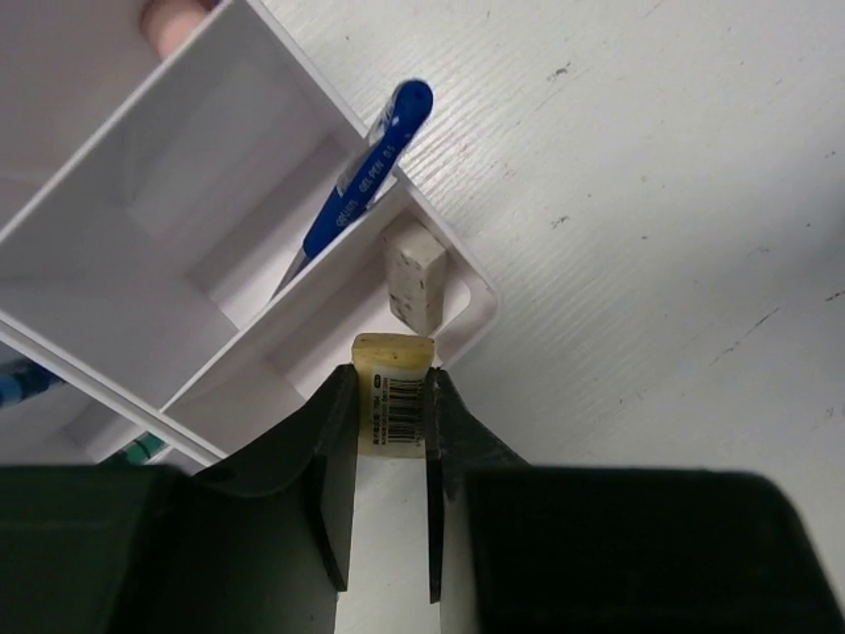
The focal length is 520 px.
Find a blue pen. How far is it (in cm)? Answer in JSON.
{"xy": [358, 185], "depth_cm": 12.4}
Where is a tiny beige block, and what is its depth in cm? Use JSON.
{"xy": [392, 354], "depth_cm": 13.9}
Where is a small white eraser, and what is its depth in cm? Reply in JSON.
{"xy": [413, 275], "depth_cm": 17.9}
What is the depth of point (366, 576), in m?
0.243
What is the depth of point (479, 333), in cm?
15.8
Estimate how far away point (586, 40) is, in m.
0.214
